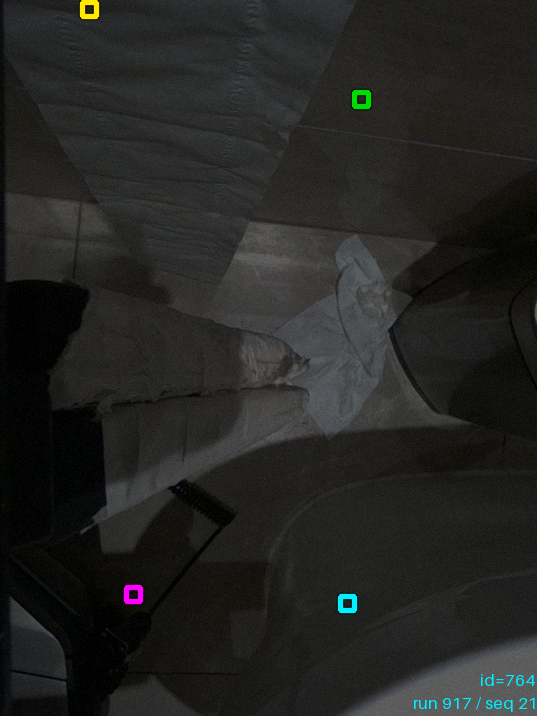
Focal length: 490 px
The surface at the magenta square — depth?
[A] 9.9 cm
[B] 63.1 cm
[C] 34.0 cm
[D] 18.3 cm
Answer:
B
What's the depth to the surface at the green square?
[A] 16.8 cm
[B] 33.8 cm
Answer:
B
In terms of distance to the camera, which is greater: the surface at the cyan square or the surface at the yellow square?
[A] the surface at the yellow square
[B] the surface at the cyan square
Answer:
B
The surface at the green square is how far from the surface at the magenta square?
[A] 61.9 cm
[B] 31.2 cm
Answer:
A
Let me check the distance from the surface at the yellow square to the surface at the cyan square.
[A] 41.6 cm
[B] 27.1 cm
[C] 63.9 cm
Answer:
A
